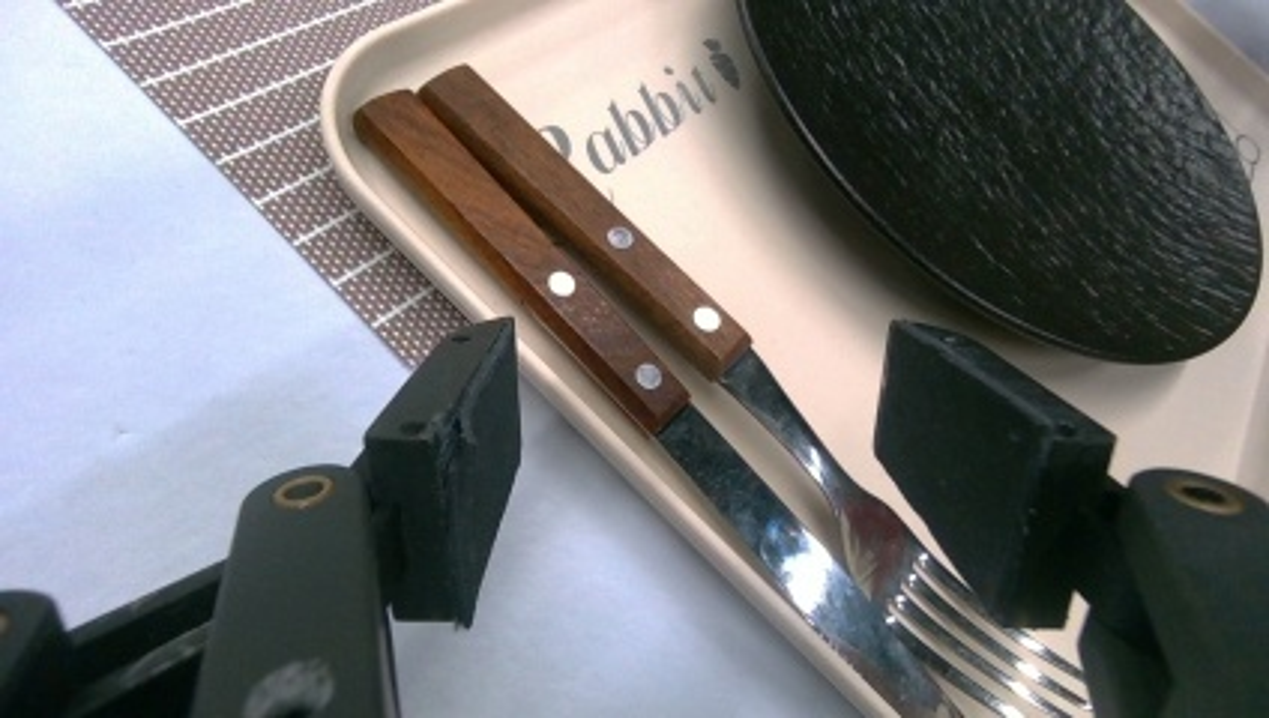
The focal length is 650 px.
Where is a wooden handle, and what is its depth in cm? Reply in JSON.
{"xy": [402, 133], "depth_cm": 14.7}
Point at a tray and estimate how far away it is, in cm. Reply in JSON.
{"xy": [719, 186], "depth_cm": 18.6}
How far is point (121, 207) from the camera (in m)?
0.133
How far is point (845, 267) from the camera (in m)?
0.190
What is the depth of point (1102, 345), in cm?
18.8
